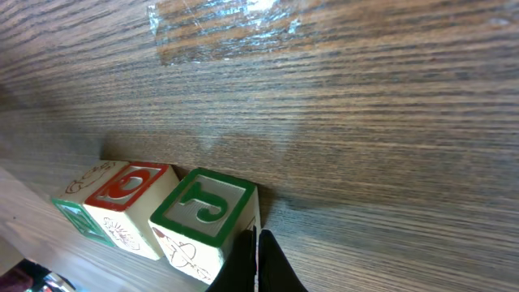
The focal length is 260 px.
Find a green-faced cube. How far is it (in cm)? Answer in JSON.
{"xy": [208, 210], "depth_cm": 9.1}
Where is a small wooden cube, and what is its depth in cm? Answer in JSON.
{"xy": [122, 205], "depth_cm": 10.1}
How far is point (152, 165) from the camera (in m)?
0.121
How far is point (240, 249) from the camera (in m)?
0.075
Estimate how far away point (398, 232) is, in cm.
8.4
